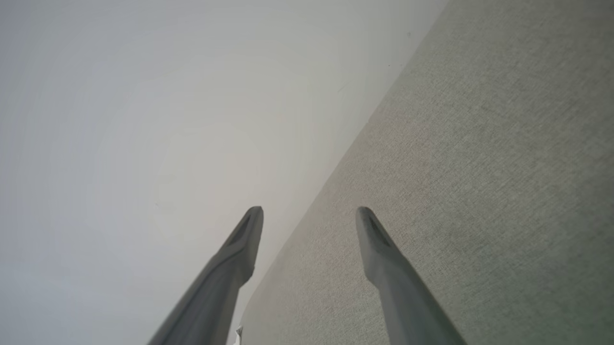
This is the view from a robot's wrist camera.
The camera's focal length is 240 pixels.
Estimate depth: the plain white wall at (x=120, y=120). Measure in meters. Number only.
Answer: 0.499
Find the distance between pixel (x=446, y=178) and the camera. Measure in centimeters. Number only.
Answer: 18.1
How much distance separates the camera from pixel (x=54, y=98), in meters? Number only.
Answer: 0.469
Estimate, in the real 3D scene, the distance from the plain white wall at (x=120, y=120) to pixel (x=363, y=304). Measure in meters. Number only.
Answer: 0.584
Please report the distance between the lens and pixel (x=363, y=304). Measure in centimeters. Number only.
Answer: 21.3
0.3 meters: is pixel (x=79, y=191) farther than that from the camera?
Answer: yes
